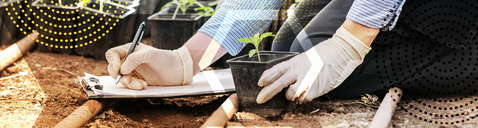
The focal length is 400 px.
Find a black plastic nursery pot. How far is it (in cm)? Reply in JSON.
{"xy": [251, 79], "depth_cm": 66.0}
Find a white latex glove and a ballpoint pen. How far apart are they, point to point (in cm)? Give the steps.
White latex glove: at (315, 68), depth ≈ 69.7 cm
Ballpoint pen: at (133, 46), depth ≈ 81.7 cm
Difference across the image ≈ 34.8 cm
Depth difference = 81.7 − 69.7 = 12.0 cm
Total distance = √(difference across the image² + depth difference²) = √(34.8² + 12.0²) = 36.8 cm
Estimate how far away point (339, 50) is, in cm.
70.8
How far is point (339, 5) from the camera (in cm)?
84.9
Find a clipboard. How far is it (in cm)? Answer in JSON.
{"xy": [93, 95], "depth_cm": 78.1}
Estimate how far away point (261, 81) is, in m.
0.64
